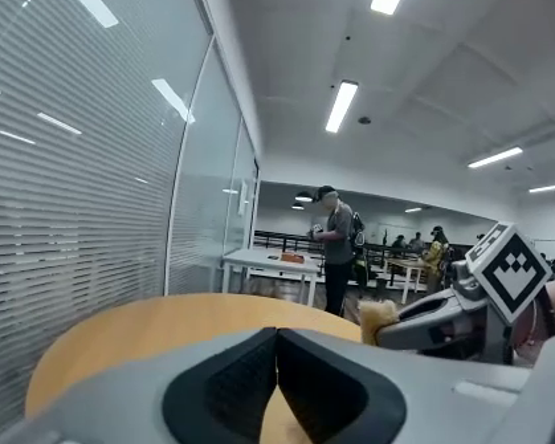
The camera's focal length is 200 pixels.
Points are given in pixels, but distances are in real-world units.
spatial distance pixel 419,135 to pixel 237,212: 474cm.
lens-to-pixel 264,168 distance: 446cm.
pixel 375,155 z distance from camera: 435cm.
